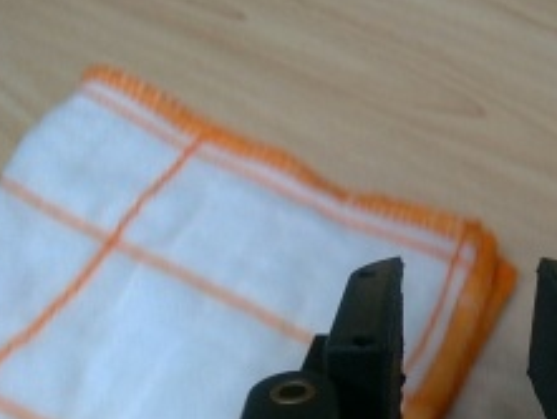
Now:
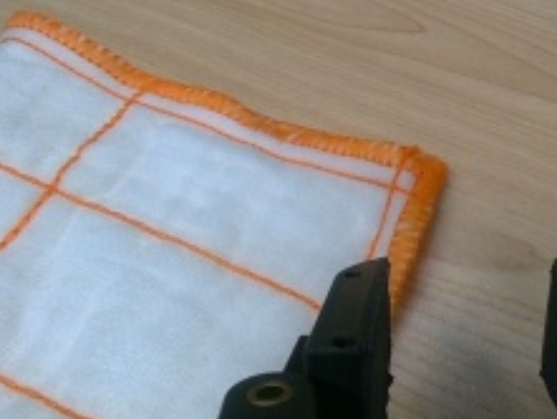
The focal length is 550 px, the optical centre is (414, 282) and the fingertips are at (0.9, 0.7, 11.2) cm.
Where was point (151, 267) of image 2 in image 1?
[216, 330]
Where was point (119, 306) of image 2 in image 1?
[185, 369]
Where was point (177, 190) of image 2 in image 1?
[240, 249]
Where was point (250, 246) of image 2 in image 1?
[314, 314]
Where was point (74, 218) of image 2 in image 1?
[136, 273]
